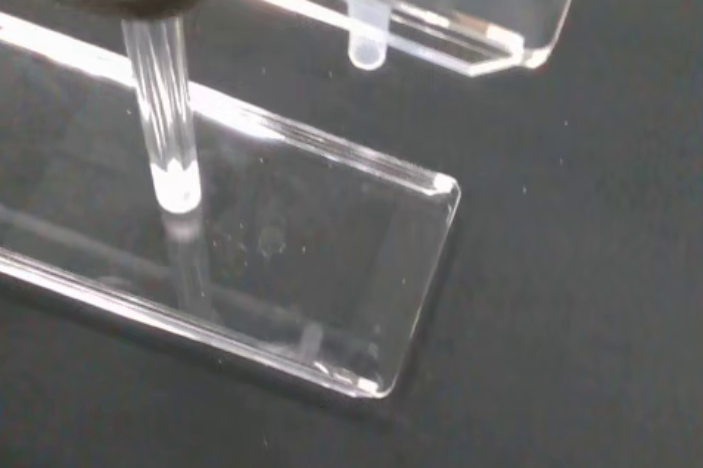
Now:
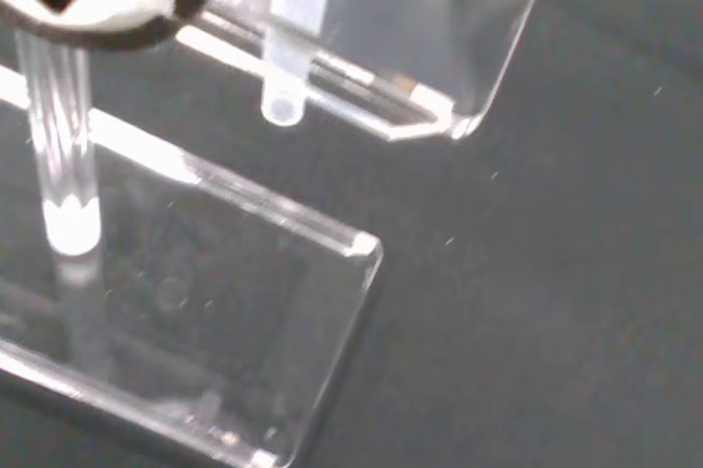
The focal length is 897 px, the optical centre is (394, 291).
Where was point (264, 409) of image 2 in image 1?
[363, 342]
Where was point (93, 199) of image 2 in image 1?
[193, 162]
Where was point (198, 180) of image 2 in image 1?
[283, 137]
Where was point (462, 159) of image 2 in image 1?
[531, 96]
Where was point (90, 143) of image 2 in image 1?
[189, 111]
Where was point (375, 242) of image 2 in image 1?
[452, 181]
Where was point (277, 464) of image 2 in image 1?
[380, 389]
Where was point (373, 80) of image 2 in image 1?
[449, 24]
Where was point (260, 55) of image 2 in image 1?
[344, 11]
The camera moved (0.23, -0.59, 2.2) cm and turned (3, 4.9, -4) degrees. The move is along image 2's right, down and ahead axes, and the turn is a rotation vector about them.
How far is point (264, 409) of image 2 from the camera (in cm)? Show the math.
Match in image 1: (363, 342)
Lens distortion: small
With the camera's turn undone = (363, 342) rotated by (-3, -4.9, 4) degrees = (280, 385)
Parallax in y = 385 - 409 = -24 px
Pixels from centre = 385 - 291 = 94 px
Depth = (focal length * move down - pixels from centre * move ahead) / parallax = (897 * (-0.59) - 94 * 2.2) / (-24) = (-529.23 - 206.8) / (-24) = -736.03 / (-24) = 30.7 cm
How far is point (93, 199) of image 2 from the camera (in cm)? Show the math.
Match in image 1: (193, 162)
Lens distortion: small
With the camera's turn undone = (193, 162) rotated by (-3, -4.9, 4) degrees = (120, 191)
Parallax in x = 120 - 93 = 27 px
Pixels from centre = 120 - 394 = -274 px
Depth = (focal length * move right - pixels from centre * move ahead) / parallax = (897 * 0.23 - (-274) * 2.2) / 27 = (206.31 - (-602.8)) / 27 = 809.11 / 27 = 30.0 cm
